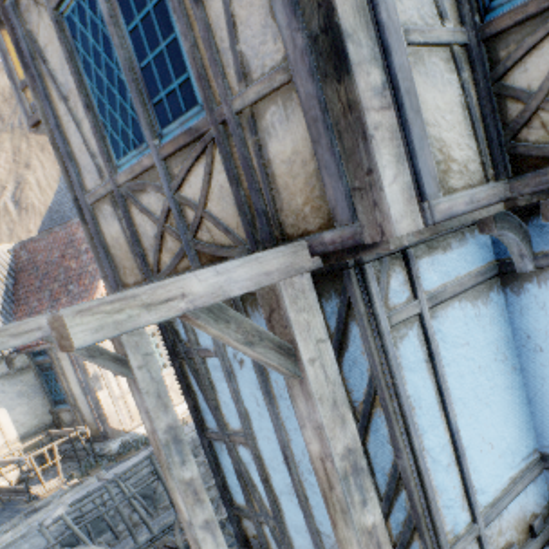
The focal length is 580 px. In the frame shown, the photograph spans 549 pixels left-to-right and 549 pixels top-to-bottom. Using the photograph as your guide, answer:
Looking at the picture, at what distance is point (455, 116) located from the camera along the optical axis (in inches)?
140

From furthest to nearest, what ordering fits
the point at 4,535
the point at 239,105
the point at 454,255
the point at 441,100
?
the point at 4,535 → the point at 454,255 → the point at 239,105 → the point at 441,100

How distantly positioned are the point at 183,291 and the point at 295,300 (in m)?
0.73

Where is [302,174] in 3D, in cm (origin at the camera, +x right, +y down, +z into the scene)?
(20, -57, 361)

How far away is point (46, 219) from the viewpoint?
2428cm

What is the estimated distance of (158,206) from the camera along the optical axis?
16.7 feet

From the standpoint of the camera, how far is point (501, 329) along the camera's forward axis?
457 cm

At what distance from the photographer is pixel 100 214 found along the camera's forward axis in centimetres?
600

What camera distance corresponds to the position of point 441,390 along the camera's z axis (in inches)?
157

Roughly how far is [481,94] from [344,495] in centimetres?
271

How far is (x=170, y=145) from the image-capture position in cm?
462

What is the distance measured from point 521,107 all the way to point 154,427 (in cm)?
424

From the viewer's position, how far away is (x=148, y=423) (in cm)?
575

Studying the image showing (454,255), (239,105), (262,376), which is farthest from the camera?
(262,376)

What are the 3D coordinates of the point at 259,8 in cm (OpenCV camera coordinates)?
(-5, -146, 354)

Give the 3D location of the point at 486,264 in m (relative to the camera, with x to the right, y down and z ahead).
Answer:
(1.75, -0.07, 4.56)

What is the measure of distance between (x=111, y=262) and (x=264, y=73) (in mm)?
3085

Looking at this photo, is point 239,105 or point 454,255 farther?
point 454,255

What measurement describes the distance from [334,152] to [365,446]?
213 centimetres

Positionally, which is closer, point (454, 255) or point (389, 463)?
point (389, 463)

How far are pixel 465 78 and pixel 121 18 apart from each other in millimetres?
2554

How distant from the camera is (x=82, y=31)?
5219mm

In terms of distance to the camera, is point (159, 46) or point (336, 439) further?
point (159, 46)
